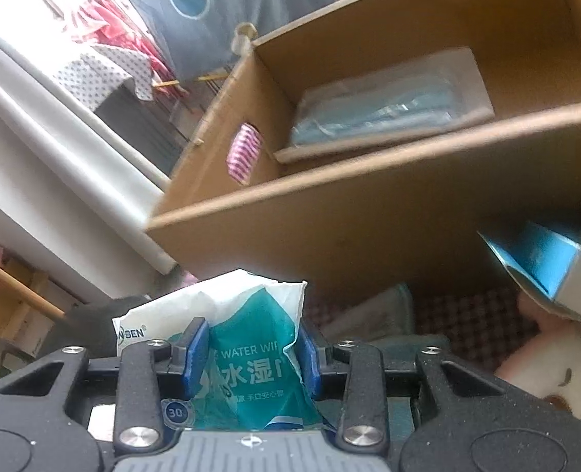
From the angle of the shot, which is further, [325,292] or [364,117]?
[364,117]

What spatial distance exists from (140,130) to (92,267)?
2.123 feet

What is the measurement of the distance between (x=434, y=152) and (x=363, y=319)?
0.406 feet

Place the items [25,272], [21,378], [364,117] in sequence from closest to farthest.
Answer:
1. [21,378]
2. [364,117]
3. [25,272]

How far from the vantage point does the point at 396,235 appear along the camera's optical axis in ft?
0.643

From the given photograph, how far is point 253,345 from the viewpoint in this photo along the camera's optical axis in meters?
0.128

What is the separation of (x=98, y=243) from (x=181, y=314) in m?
1.154

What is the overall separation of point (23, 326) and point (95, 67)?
1009mm

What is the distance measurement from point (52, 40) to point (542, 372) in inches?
96.20

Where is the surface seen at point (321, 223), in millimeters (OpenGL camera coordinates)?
(16, 7, -202)

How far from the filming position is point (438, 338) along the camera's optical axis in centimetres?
19.7

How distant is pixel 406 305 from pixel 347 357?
0.459 ft

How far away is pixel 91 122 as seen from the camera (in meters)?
1.096

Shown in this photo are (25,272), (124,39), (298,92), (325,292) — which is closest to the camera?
(325,292)

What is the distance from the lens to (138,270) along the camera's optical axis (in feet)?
4.091

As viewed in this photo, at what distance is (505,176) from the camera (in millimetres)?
148

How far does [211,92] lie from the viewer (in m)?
2.036

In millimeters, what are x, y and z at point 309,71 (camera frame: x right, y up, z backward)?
(25, 192, -422)

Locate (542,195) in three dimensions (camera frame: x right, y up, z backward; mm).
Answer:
(118, 18, -149)

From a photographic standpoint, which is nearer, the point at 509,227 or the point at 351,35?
the point at 509,227

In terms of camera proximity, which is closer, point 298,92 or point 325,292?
point 325,292

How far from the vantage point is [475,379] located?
0.258 ft

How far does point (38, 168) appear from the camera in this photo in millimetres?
978
